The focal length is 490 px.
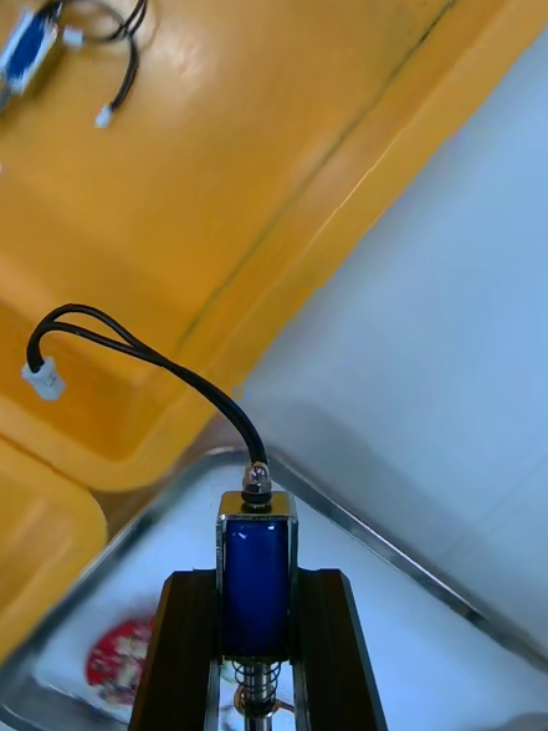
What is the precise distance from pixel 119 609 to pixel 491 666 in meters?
0.282

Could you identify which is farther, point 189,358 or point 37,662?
point 37,662

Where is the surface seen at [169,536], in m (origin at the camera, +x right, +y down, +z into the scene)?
(-0.064, 0.105, 0.300)

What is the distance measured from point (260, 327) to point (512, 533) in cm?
25.5

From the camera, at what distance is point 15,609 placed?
228 mm

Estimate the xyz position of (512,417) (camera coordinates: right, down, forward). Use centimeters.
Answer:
(14.5, 3.1, 30.1)

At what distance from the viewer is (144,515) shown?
27.5 cm

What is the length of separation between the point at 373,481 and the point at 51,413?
0.193 metres

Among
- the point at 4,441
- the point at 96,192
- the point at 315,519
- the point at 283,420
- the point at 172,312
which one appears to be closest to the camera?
the point at 4,441

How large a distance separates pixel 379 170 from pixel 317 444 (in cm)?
16.6

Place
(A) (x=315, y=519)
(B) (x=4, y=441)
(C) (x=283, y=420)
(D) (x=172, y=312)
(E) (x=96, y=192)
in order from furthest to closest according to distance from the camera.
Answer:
(A) (x=315, y=519), (C) (x=283, y=420), (D) (x=172, y=312), (E) (x=96, y=192), (B) (x=4, y=441)

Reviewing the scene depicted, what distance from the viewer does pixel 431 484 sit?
31.2 centimetres

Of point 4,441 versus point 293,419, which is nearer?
point 4,441

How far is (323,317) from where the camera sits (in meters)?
0.265

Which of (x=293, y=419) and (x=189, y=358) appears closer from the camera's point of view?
(x=189, y=358)

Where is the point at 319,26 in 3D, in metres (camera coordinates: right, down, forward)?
(0.020, -0.150, 0.212)

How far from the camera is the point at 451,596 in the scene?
32.7cm

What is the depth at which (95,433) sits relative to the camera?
215 millimetres

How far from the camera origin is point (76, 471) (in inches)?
8.14

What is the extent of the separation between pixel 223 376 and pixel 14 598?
15.2 centimetres

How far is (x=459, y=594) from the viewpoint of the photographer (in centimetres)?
32.7

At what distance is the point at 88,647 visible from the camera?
1.064 ft

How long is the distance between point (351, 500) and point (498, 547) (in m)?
0.116
